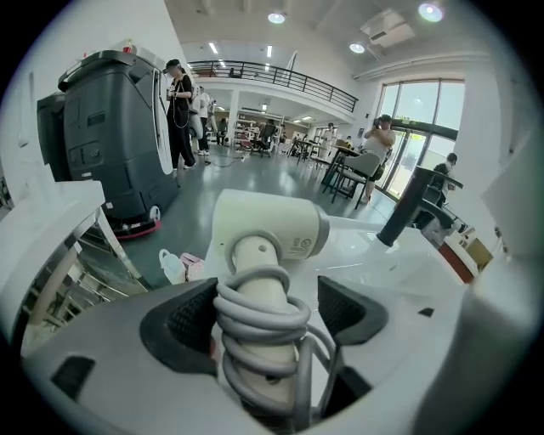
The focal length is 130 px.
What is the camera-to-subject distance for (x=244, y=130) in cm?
458.5

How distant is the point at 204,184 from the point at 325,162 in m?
2.022

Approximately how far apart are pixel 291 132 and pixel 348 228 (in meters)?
5.977

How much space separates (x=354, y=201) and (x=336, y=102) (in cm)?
493.0

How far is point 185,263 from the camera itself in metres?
0.550

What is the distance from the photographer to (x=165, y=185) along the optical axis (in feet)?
2.567

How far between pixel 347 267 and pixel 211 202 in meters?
1.131

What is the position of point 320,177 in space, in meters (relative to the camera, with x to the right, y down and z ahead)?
(1.091, -0.829, 2.680)

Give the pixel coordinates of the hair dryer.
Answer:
(272, 225)

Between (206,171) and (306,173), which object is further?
(306,173)

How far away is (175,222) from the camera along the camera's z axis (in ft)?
2.528

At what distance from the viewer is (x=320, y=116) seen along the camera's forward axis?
4566mm

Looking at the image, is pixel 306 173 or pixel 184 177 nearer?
pixel 184 177

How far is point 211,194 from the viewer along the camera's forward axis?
3.974 feet

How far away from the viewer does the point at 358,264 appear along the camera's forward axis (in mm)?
179

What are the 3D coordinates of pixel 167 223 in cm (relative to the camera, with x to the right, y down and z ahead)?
(-70.6, 5.2, 74.0)

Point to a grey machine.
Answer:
[110,135]

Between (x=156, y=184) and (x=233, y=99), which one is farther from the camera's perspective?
(x=233, y=99)

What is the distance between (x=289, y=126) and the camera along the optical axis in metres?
4.794
